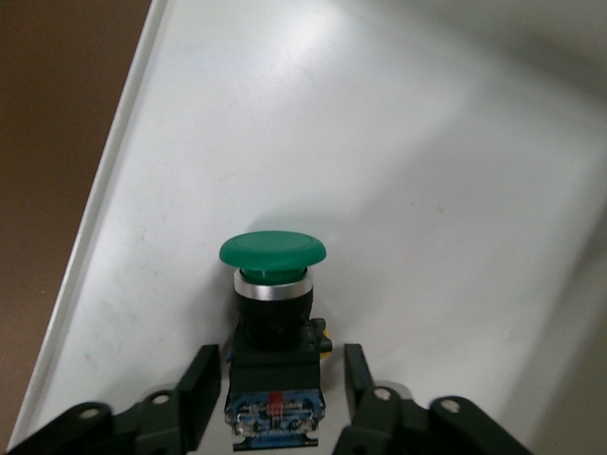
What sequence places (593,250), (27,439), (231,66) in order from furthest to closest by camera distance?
(593,250) → (231,66) → (27,439)

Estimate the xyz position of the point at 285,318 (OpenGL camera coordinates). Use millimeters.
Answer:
(-7, -31, -127)

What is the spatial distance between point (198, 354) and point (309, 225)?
6.9cm

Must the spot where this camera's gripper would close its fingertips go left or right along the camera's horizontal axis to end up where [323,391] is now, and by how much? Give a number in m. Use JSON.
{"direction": "right", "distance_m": 0.019}

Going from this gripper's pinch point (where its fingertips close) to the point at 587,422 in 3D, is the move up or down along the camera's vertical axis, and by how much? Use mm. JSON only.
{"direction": "down", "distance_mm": 37}

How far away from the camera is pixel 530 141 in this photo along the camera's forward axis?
15.6cm

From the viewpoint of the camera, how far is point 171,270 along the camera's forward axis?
151mm

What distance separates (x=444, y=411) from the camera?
104 mm

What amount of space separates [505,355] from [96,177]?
0.20m

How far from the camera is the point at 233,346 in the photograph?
13.3 cm

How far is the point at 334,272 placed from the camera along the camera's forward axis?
158mm

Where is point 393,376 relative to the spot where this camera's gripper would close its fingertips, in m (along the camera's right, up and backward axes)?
(0.051, -0.009, -0.005)

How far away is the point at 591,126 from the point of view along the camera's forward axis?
158 millimetres

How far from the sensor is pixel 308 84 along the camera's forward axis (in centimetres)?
14.4

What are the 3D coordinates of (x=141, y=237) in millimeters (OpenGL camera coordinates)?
(-66, -3, -147)

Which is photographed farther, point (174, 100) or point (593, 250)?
point (593, 250)

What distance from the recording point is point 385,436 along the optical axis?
0.288 feet

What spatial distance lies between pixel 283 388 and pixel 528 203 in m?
0.13

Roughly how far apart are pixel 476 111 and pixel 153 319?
161 mm

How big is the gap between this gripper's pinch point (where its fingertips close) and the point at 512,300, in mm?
109

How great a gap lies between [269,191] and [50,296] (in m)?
0.10

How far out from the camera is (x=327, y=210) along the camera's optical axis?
0.15m

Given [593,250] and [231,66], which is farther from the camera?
[593,250]

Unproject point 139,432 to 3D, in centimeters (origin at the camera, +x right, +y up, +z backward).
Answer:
(-4.4, -5.4, -9.6)

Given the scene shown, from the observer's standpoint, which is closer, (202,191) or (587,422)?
(202,191)

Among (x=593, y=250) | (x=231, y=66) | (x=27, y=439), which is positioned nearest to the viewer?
(x=27, y=439)

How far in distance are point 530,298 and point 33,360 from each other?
222 millimetres
